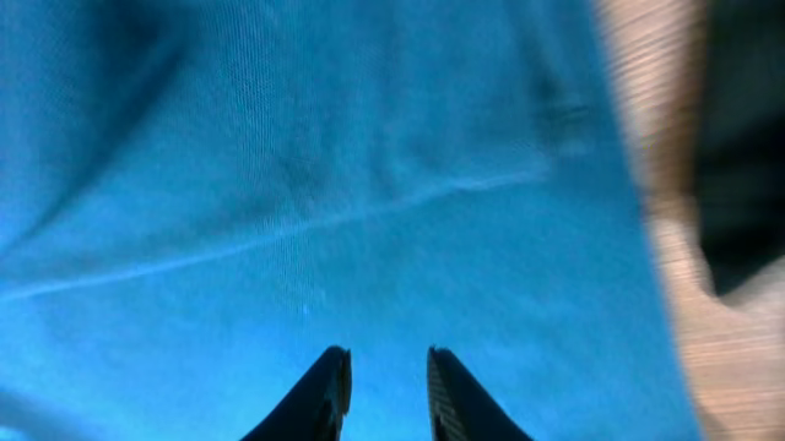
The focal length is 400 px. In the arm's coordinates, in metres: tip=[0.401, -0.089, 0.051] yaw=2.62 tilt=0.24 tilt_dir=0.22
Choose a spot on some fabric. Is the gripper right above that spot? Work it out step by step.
Fabric: pixel (740, 154)
Going straight down, the gripper lands at: (420, 220)
Offset right in the image ~ 0.086 m
Offset up in the image ~ 0.037 m
Image right, in the arm's axes = (cos(yaw), sin(yaw)) = (cos(2.62), sin(2.62)) = (-0.867, 0.498)
Image up, in the arm's axes = (-sin(yaw), cos(yaw)) = (-0.498, -0.867)
Move = offset right * image right + offset up * image up = 0.086 * (-0.867, 0.498) + 0.037 * (-0.498, -0.867) = (-0.093, 0.011) m
New position = tip + move = (0.401, -0.089) + (-0.093, 0.011) = (0.308, -0.078) m
Distance to move = sqrt((-0.093)**2 + 0.011**2) = 0.094 m
Lined up (within 0.02 m)? 0.094 >= 0.02, so no
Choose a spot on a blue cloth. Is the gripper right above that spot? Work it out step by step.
Blue cloth: pixel (312, 175)
Going straight down, the gripper lands at: (420, 220)
Offset right in the image ~ -0.040 m
Offset up in the image ~ 0.014 m
Image right, in the arm's axes = (cos(yaw), sin(yaw)) = (cos(2.62), sin(2.62)) = (-0.867, 0.498)
Image up, in the arm's axes = (-sin(yaw), cos(yaw)) = (-0.498, -0.867)
Move = offset right * image right + offset up * image up = -0.040 * (-0.867, 0.498) + 0.014 * (-0.498, -0.867) = (0.028, -0.032) m
New position = tip + move = (0.401, -0.089) + (0.028, -0.032) = (0.429, -0.121) m
Distance to move = sqrt(0.028**2 + (-0.032)**2) = 0.043 m
Lined up (within 0.02 m)? 0.043 >= 0.02, so no
